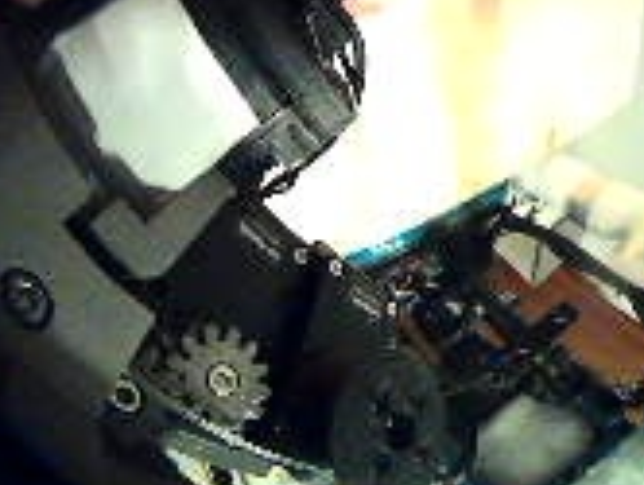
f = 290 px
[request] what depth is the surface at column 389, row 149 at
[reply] 12.1 in.
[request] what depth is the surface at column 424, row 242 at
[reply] 21.0 in.
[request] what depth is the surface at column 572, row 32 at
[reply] 9.7 in.
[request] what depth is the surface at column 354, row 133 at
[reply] 11.1 in.
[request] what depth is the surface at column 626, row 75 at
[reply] 13.9 in.
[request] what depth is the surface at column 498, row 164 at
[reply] 15.1 in.
